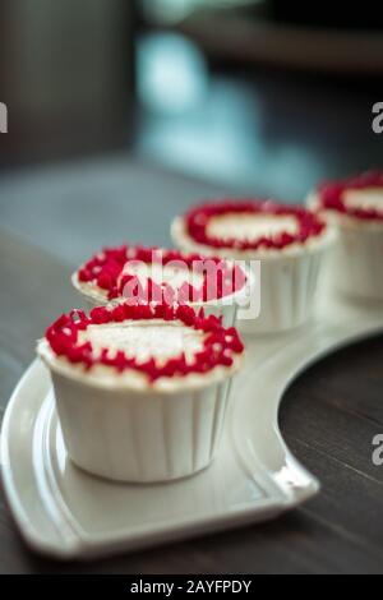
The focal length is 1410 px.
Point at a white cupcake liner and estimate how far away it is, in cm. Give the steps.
Position in the image: (141, 429)
Edges: (61, 425), (221, 432)
Size in pixels = √((221 − 61)² + (432 − 425)²) = 160 px
Physical size ≈ 5.5 cm
Depth = focal length × physical size ÷ size in pixels = 1410 × 5.5 ÷ 160 = 48.5 cm
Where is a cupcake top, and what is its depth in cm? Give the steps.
Position in the image: (142, 346)
Edges: (40, 344), (241, 351)
Size in pixels = √((241 − 40)² + (351 − 344)²) = 201 px
Physical size ≈ 7.1 cm
Depth = focal length × physical size ÷ size in pixels = 1410 × 7.1 ÷ 201 = 49.8 cm
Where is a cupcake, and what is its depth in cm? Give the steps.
Position in the image: (142, 388)
Edges: (50, 370), (226, 404)
Size in pixels = √((226 − 50)² + (404 − 370)²) = 179 px
Physical size ≈ 6.2 cm
Depth = focal length × physical size ÷ size in pixels = 1410 × 6.2 ÷ 179 = 48.8 cm
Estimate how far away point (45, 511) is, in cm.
46.7
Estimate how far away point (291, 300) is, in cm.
64.4
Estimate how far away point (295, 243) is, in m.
0.646
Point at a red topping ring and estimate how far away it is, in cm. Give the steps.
Position in the image: (120, 361)
Edges: (46, 333), (243, 346)
Size in pixels = √((243 − 46)² + (346 − 333)²) = 197 px
Physical size ≈ 7.0 cm
Depth = focal length × physical size ÷ size in pixels = 1410 × 7.0 ÷ 197 = 50.1 cm
